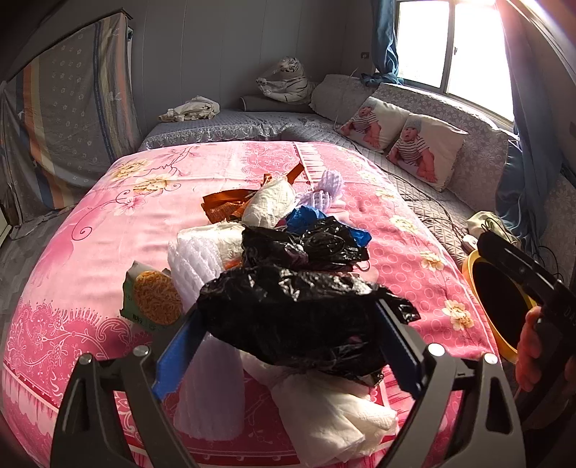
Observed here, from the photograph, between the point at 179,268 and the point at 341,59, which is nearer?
the point at 179,268

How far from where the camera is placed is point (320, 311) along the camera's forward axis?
0.303 feet

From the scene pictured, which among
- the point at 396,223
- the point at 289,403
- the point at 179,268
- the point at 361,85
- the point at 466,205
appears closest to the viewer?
the point at 289,403

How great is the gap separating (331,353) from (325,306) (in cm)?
2.6

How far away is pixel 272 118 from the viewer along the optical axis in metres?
1.520

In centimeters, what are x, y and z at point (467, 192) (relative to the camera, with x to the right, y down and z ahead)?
(90.9, -27.0, 83.0)

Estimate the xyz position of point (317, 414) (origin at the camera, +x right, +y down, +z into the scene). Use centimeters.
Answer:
(1.8, 10.1, 10.3)

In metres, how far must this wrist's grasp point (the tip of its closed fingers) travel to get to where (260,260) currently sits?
0.050

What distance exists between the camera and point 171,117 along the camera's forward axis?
136.9 centimetres

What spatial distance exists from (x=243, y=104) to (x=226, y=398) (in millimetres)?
2180

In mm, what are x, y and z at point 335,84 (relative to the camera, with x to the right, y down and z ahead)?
(454, -1541, 1676)

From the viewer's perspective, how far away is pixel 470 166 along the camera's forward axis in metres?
0.786

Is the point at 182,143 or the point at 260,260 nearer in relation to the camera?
the point at 260,260

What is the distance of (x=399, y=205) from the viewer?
0.375 m

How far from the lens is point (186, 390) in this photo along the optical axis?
10.6 centimetres

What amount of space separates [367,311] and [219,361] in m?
0.090

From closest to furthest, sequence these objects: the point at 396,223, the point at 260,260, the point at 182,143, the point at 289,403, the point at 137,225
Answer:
1. the point at 289,403
2. the point at 260,260
3. the point at 137,225
4. the point at 396,223
5. the point at 182,143

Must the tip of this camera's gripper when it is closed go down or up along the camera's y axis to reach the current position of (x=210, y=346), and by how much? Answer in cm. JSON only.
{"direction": "down", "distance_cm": 2.6}

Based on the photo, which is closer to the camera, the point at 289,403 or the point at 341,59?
the point at 289,403

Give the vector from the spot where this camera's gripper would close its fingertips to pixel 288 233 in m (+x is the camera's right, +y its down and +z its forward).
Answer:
(0.000, -0.045, 0.051)

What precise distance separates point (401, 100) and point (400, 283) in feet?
4.913

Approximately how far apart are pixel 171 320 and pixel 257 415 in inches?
3.88

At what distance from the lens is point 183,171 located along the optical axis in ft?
1.342

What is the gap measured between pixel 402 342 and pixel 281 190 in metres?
0.218

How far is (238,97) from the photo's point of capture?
1.826 metres

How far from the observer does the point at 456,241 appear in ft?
1.758

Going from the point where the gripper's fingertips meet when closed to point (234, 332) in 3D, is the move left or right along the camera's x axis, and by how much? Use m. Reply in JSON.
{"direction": "left", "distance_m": 0.025}
